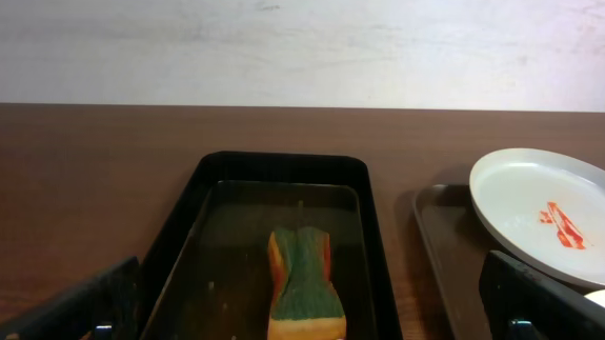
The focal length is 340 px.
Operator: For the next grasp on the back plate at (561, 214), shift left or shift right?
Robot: right
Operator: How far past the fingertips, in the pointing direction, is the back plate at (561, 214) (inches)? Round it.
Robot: 9
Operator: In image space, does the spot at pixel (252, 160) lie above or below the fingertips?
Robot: above
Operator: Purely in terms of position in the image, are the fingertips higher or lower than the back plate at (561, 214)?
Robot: lower
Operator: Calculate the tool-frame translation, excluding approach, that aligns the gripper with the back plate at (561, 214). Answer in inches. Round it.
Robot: 11 to the right, 6 down
